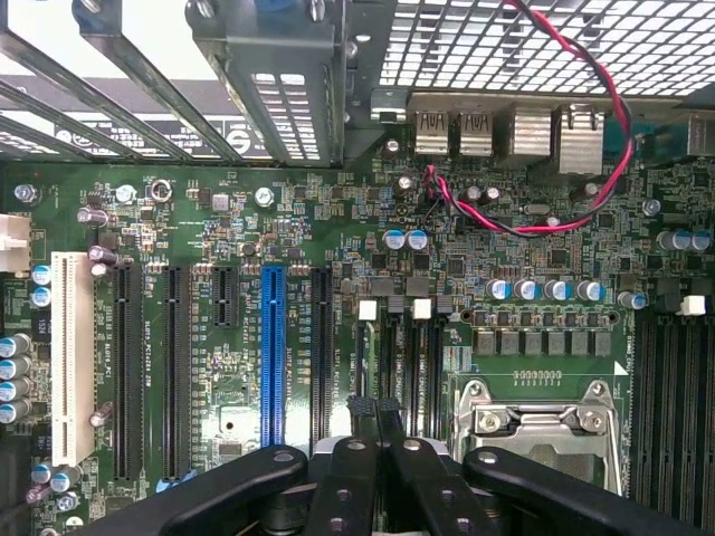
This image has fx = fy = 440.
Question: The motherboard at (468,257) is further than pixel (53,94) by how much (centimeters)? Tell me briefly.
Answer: Approximately 7.9 centimetres.

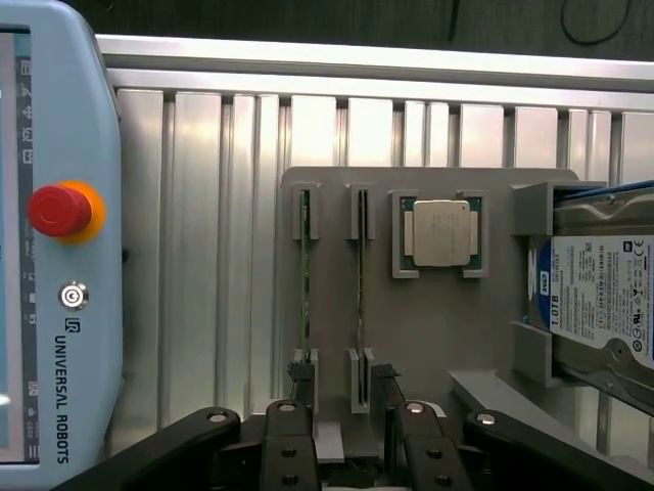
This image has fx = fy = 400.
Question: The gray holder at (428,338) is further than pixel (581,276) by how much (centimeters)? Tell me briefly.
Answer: Approximately 5.9 centimetres.

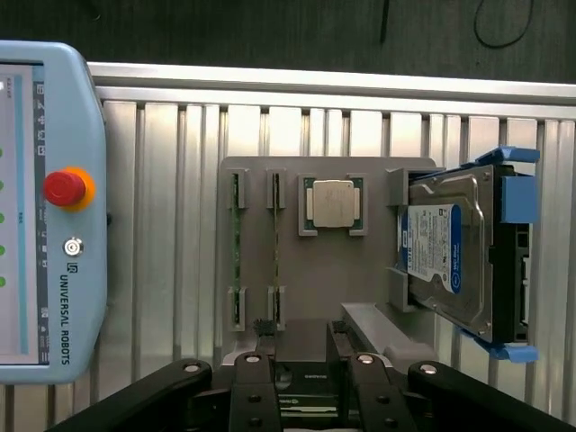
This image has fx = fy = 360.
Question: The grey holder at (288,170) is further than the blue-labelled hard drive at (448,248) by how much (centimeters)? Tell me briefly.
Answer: Approximately 9.7 centimetres.

